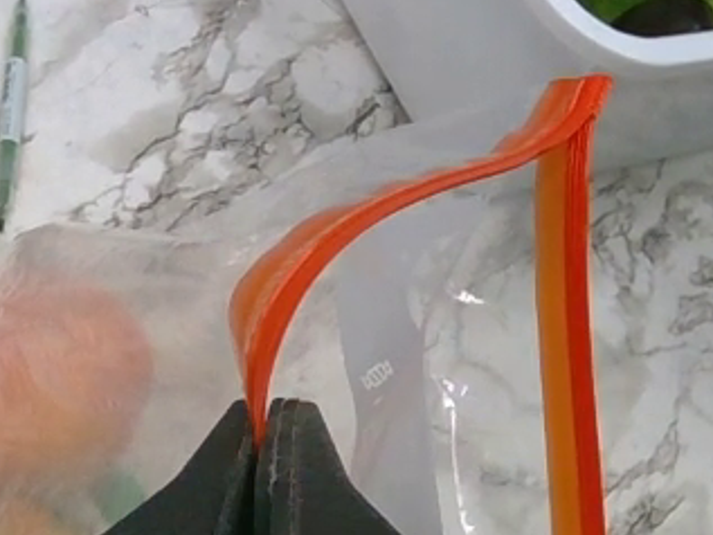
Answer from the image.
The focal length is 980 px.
[request] I'd like the distance from the camera to the orange round fruit at pixel <34, 381>.
[reply] Maybe 15 in.
[request] I'd like the distance from the camera to the spot at pixel <468, 122>.
[reply] Maybe 19 in.
[request] I'd like the distance from the camera to the spot at pixel <675, 311>.
[reply] Maybe 21 in.
